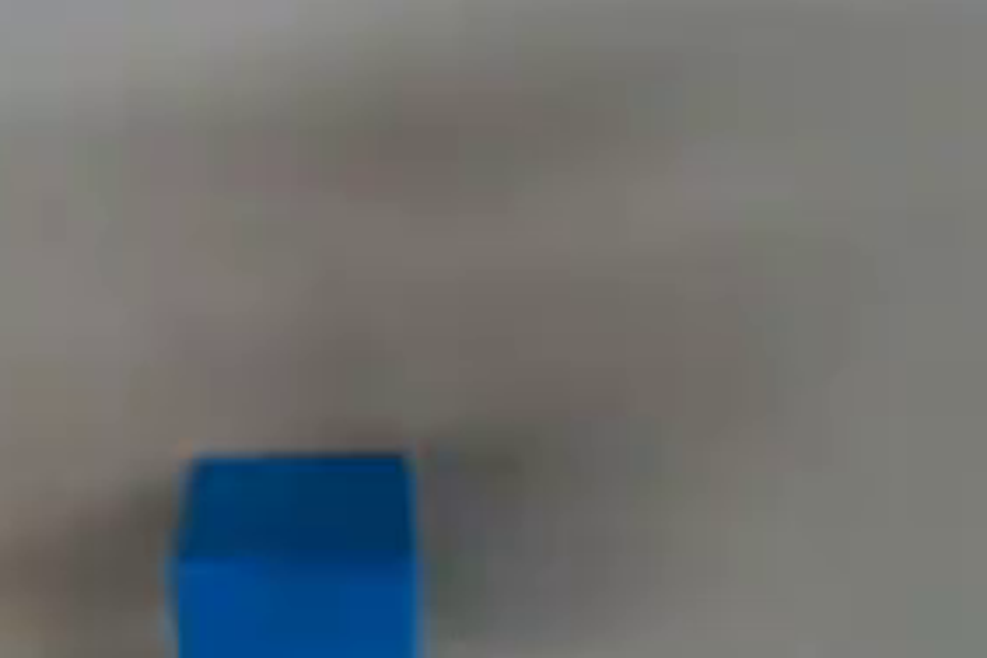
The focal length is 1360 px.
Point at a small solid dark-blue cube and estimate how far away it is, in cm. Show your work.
Pixel: (295, 551)
Opposite edges: (176, 605), (418, 605)
Size in the image = 418 - 176 = 242 px
Actual size ≈ 4.9 cm
Depth = focal length × actual size / size in the image = 1360 × 4.9 / 242 = 27.5 cm
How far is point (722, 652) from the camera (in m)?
0.335
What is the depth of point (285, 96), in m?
0.276
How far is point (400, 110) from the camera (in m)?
0.277
